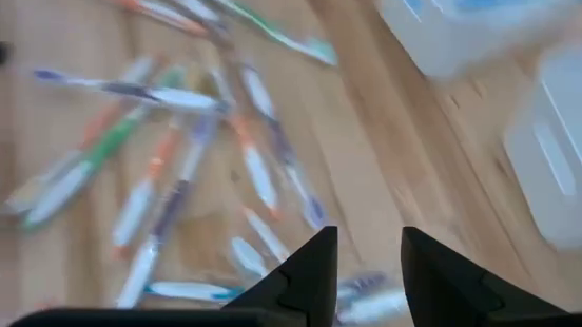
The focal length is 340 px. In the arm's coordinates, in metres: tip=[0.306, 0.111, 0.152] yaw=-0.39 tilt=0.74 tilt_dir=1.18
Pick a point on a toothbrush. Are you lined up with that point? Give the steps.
Toothbrush: pixel (71, 184)
Where the gripper would land if it went straight down: (352, 285)
Gap right in the picture ≈ -0.234 m
Gap up in the picture ≈ 0.079 m
Picture right, in the arm's axes = (cos(yaw), sin(yaw)) = (cos(-0.39), sin(-0.39)) = (0.925, -0.380)
Picture up, in the arm's axes = (-sin(yaw), cos(yaw)) = (0.380, 0.925)
Move = gap right × picture right + gap up × picture up = -0.234 × (0.925, -0.380) + 0.079 × (0.380, 0.925) = (-0.186, 0.162) m
Goal = tip + move = (0.306, 0.111) + (-0.186, 0.162) = (0.120, 0.273) m
Distance to move = √((-0.186)² + 0.162²) = 0.247 m
Lined up (within 0.02 m)? 0.247 ≥ 0.02, so no
